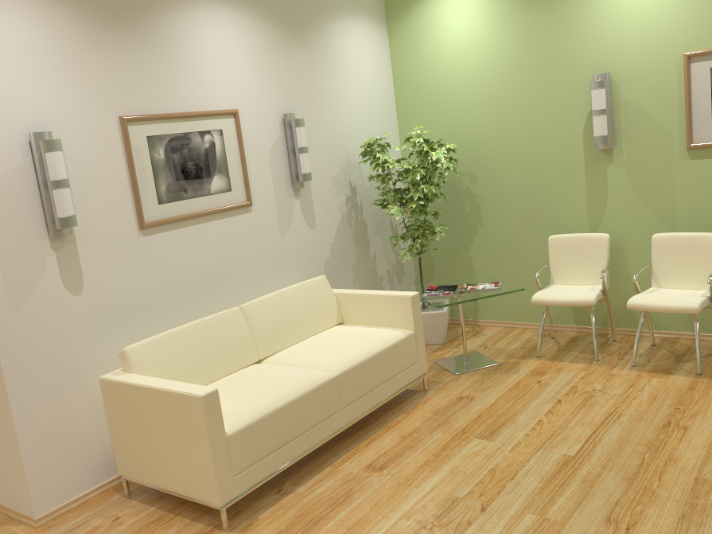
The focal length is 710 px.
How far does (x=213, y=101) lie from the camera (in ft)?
16.0

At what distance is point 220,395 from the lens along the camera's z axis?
4050 millimetres

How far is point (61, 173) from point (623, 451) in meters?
3.44

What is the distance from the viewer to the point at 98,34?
4.14 meters

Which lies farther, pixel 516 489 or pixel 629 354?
pixel 629 354

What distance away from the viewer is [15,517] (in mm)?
3976

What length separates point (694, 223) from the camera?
5391 mm

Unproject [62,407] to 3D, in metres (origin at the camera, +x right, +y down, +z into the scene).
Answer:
(-1.67, 0.80, 3.98)

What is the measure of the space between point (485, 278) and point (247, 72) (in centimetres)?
248

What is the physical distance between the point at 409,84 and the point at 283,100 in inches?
62.6

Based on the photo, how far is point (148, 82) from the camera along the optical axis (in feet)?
14.5

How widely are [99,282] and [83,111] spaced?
99 cm

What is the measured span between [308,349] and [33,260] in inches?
71.1

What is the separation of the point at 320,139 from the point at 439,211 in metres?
1.48

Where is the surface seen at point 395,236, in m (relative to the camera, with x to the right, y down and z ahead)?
(0.35, -0.27, 6.27)

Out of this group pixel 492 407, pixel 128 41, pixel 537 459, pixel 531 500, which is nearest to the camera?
pixel 531 500

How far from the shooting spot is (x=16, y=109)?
375cm

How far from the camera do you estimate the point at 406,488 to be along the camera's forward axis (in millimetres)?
3800

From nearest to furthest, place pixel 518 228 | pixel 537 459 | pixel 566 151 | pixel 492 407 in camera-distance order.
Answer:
1. pixel 537 459
2. pixel 492 407
3. pixel 566 151
4. pixel 518 228

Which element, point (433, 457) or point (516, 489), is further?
point (433, 457)

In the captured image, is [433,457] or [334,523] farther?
[433,457]

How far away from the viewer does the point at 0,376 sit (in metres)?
3.73

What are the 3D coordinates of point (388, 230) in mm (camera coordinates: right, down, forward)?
(305, -343, 6617)
